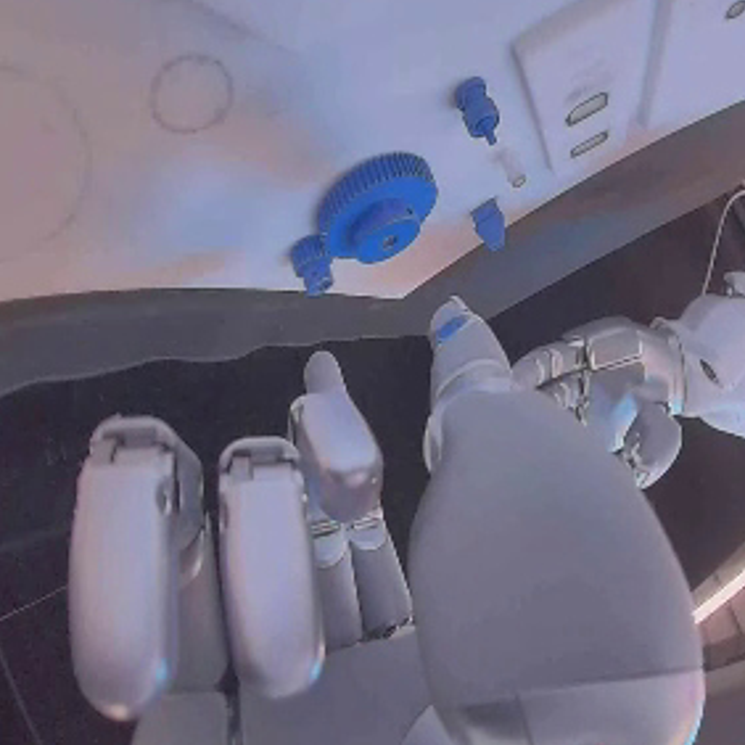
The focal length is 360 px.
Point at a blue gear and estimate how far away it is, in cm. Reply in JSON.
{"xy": [381, 207], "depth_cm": 15.2}
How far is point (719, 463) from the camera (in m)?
1.05
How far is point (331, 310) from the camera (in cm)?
29.4
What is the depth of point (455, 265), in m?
0.33
